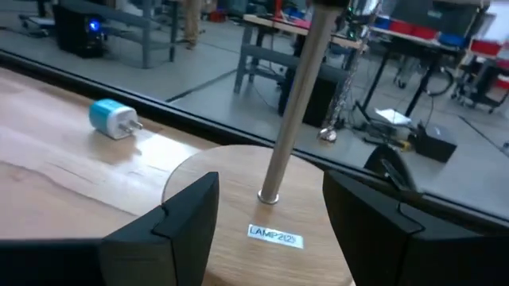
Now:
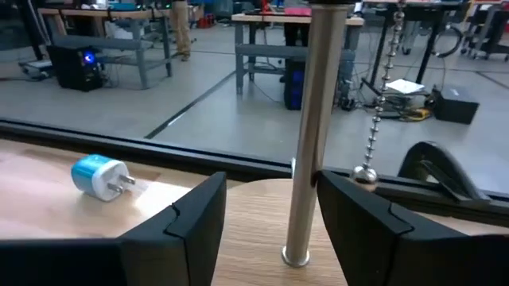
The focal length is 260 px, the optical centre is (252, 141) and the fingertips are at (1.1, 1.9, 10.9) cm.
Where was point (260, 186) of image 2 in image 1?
[247, 148]
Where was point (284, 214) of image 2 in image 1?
[263, 170]
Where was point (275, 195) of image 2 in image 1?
[258, 157]
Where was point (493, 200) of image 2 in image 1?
[425, 195]
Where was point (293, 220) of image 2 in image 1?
[269, 173]
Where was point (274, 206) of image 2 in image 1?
[256, 163]
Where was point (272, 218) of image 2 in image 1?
[253, 171]
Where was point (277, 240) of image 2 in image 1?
[255, 185]
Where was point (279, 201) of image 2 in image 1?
[260, 161]
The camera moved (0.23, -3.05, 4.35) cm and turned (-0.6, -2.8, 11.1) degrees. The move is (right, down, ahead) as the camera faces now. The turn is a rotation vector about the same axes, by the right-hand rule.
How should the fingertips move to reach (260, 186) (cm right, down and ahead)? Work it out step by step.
Same point in image 1: (247, 148)
Lens distortion: small
With the camera's turn undone = (247, 148) rotated by (0.6, 2.8, -11.1) degrees = (261, 145)
Disparity in y = 145 - 186 = -41 px
Pixels from centre = 145 - 141 = 4 px
Depth = (focal length * move down - pixels from centre * move ahead) / disparity = (260 * (-3.05) - 4 * 4.35) / (-41) = (-793 - 17.4) / (-41) = -810.4 / (-41) = 19.8 cm
Right of the camera = (x - centre x) * depth / focal length = (260 - 252) * 19.8 / 260 = 0.6 cm
Down from the camera = (y - centre y) * depth / focal length = (186 - 141) * 19.8 / 260 = 3.4 cm
From the fingertips = (right, down, depth) - fingertips = (0.6, 3.4, 19.8) - (1.1, 1.9, 10.9) = (-0.5, 1.5, 8.9) cm
Between the fingers? no
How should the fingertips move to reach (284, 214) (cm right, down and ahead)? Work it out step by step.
Same point in image 1: (263, 170)
Lens distortion: small
With the camera's turn undone = (263, 170) rotated by (0.6, 2.8, -11.1) degrees = (281, 163)
Disparity in y = 163 - 214 = -51 px
Pixels from centre = 163 - 141 = 22 px
Depth = (focal length * move down - pixels from centre * move ahead) / disparity = (260 * (-3.05) - 22 * 4.35) / (-51) = (-793 - 95.7) / (-51) = -888.7 / (-51) = 17.4 cm
Right of the camera = (x - centre x) * depth / focal length = (284 - 252) * 17.4 / 260 = 2.1 cm
Down from the camera = (y - centre y) * depth / focal length = (214 - 141) * 17.4 / 260 = 4.9 cm
From the fingertips = (right, down, depth) - fingertips = (2.1, 4.9, 17.4) - (1.1, 1.9, 10.9) = (1.0, 3.0, 6.5) cm
Between the fingers? no
